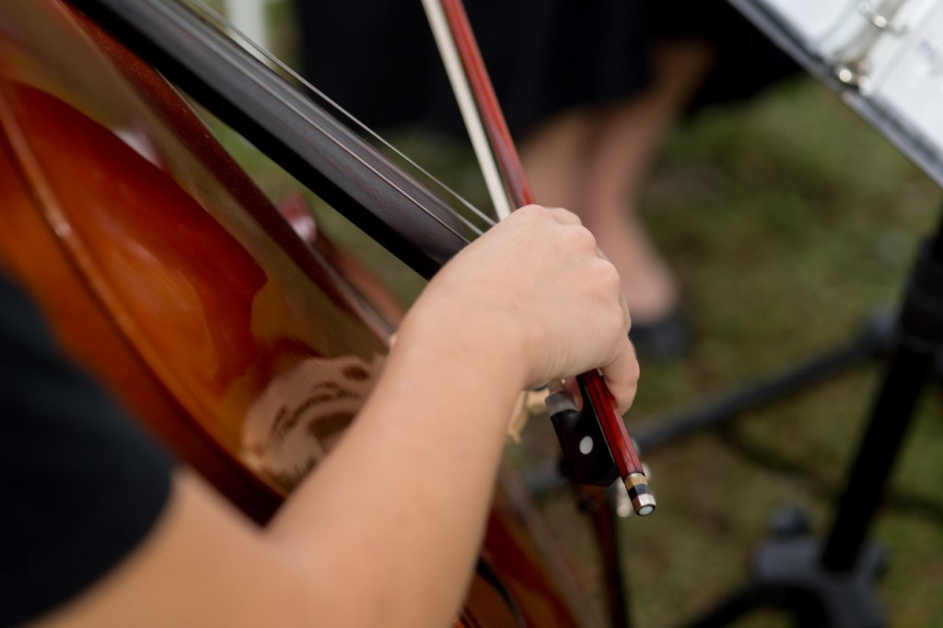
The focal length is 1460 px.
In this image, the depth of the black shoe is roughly 205.5 cm.
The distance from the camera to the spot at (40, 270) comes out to 75.2 cm.
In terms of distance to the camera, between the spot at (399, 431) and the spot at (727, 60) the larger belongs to the spot at (727, 60).
